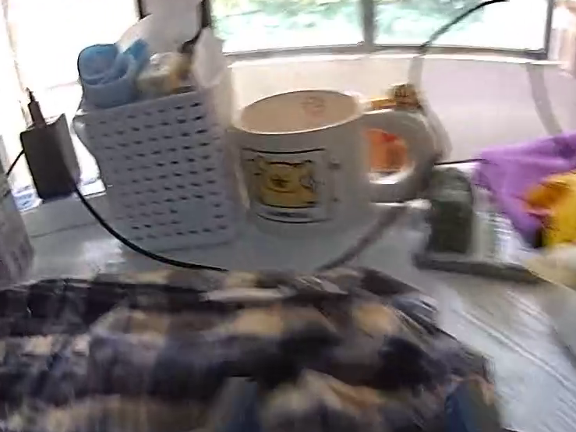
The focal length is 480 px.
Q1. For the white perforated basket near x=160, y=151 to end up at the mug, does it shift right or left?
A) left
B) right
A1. B) right

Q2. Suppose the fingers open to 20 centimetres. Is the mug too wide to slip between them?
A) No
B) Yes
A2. A) No

